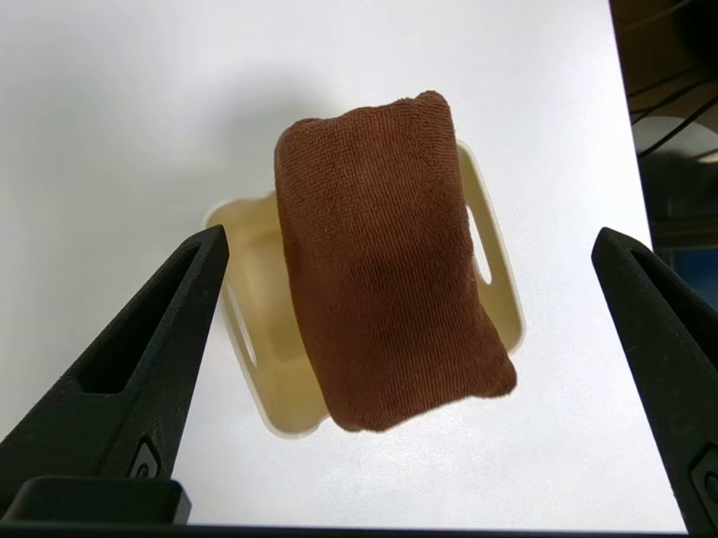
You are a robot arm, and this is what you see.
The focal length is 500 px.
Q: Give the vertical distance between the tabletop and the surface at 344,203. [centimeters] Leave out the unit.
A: 16.7
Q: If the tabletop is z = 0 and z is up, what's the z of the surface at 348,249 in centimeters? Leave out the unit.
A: 16.5
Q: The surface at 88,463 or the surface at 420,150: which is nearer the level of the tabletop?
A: surface at 420,150
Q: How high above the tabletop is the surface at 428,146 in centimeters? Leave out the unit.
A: 17.0
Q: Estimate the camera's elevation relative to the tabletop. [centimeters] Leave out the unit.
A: 32.6
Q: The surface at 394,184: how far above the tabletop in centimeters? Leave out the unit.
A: 16.9
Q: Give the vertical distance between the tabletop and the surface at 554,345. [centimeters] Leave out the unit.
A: 0.0
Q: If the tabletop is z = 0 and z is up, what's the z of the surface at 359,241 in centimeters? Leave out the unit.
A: 16.7
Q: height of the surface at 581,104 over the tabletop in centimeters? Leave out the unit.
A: 0.0
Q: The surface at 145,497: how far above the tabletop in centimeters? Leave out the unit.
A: 26.5
